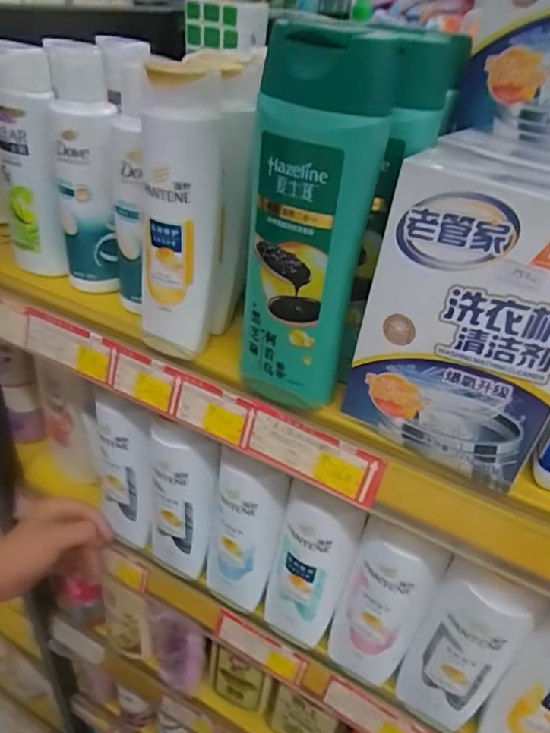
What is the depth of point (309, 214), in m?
0.278
